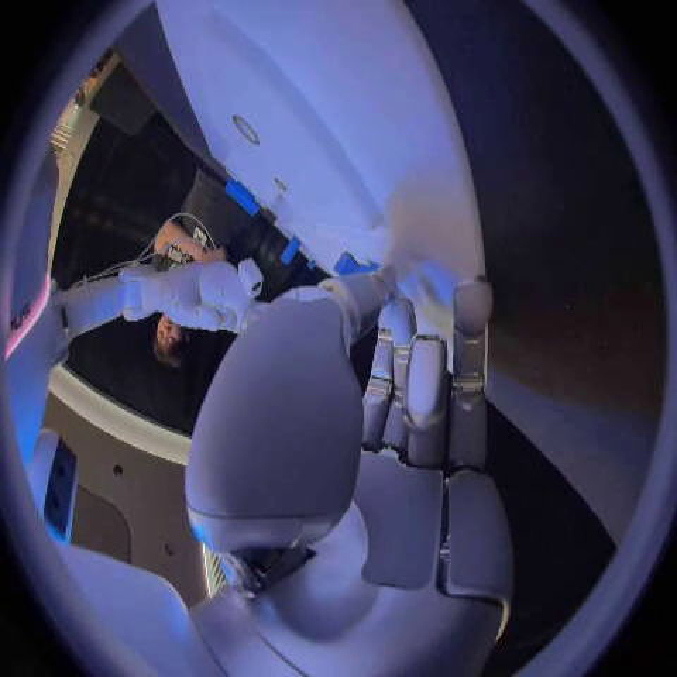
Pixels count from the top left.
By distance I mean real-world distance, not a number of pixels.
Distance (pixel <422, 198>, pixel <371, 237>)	0.06 meters
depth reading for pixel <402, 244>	0.10 meters
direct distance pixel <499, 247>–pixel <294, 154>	0.10 meters
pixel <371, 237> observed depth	0.11 meters
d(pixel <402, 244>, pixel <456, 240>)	0.04 meters
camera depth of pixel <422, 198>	0.06 meters
